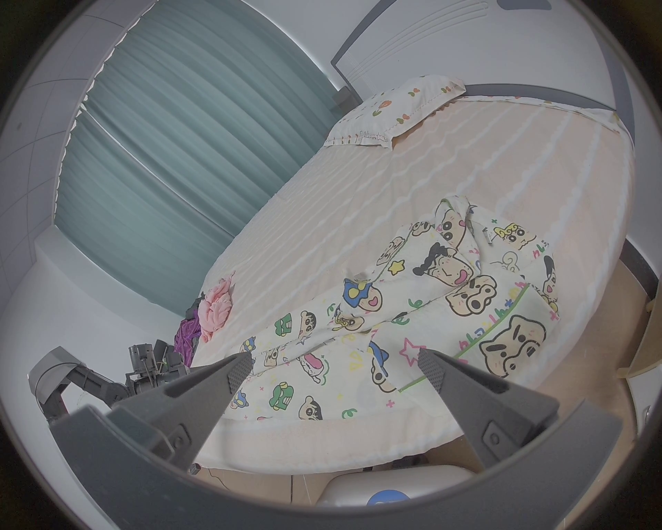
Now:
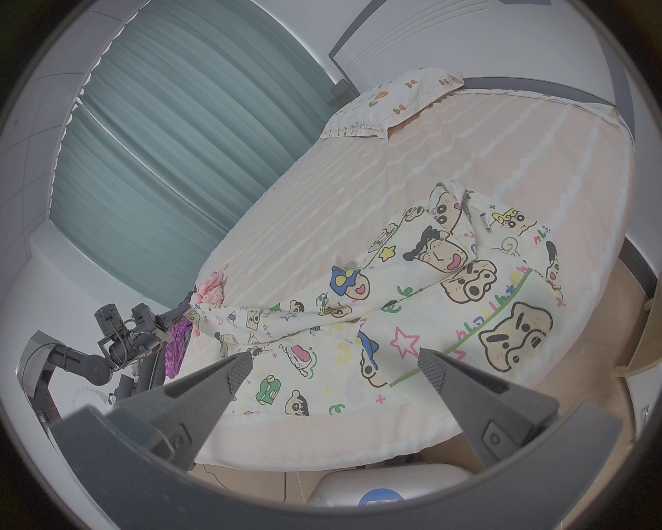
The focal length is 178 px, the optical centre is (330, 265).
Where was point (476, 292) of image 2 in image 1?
[477, 306]
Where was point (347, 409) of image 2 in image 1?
[358, 413]
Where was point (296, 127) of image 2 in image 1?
[300, 134]
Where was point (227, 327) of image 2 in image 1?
[237, 335]
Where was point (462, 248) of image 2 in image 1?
[468, 264]
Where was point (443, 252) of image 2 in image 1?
[451, 268]
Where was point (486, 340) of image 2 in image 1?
[486, 349]
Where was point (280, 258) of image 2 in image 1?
[289, 268]
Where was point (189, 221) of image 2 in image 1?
[195, 227]
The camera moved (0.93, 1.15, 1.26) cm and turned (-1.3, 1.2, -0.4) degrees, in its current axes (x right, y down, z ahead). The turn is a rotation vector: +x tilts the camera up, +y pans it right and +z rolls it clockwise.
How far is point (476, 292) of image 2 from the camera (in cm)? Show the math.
Match in image 1: (477, 306)
Lens distortion: too large to triangulate
Depth by eye ≈ 11.2 cm
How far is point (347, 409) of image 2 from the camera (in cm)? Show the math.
Match in image 1: (358, 413)
Lens distortion: too large to triangulate
Depth by eye ≈ 14.5 cm
